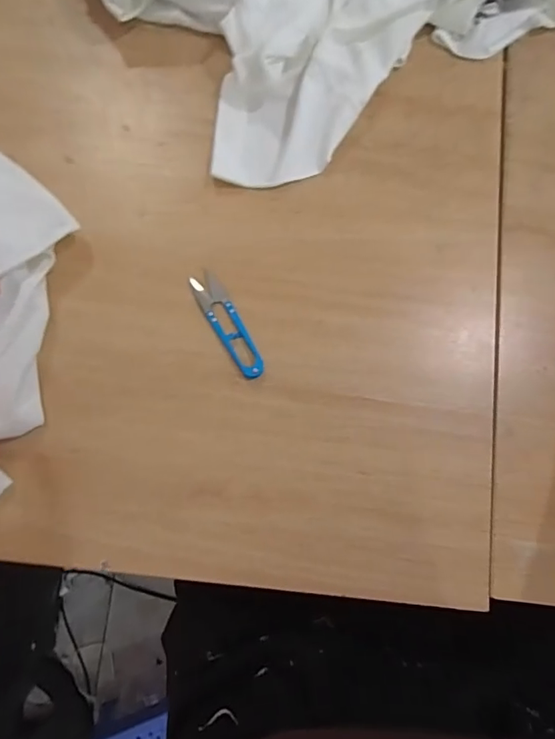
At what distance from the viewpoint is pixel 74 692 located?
1.13 meters

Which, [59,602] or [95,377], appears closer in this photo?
[95,377]

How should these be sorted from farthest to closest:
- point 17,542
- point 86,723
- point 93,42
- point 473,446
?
point 86,723 → point 93,42 → point 473,446 → point 17,542

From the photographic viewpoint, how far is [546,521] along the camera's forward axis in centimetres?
45.3

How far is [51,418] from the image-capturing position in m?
0.46

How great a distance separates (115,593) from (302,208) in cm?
106.5

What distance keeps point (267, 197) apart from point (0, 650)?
1.16 meters

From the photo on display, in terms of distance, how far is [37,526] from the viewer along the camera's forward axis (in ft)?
1.43

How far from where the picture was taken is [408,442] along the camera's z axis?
472 millimetres

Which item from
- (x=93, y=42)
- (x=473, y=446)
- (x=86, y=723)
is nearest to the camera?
(x=473, y=446)

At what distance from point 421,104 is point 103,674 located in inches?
51.18

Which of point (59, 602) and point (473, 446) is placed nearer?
point (473, 446)

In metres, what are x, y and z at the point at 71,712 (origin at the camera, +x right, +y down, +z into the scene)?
(-0.474, 0.788, 1.121)

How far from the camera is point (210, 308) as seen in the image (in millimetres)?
484

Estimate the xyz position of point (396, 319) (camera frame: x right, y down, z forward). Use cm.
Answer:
(11.8, -5.0, 49.0)

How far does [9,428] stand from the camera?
17.28 inches

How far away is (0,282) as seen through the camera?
0.46 m

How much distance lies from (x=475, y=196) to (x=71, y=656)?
125.9cm

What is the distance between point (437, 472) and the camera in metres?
0.47

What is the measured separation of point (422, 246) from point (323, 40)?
23.2 centimetres

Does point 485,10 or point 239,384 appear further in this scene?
point 485,10

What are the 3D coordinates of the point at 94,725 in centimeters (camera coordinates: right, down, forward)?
(-41.8, 81.3, 111.2)

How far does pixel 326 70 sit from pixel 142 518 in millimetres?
482
